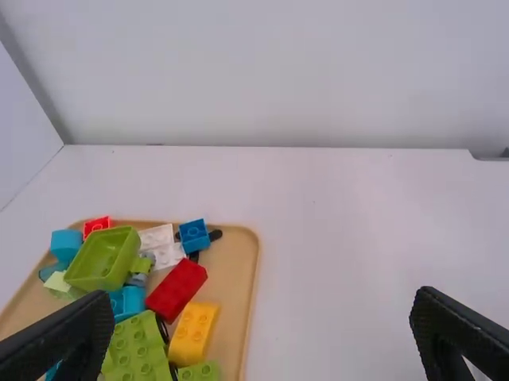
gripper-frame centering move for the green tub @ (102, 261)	Left: 0.182 metres; down: 0.153 metres
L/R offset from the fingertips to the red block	Left: 0.089 metres
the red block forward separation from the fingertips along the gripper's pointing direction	0.177 metres
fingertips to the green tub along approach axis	0.213 metres
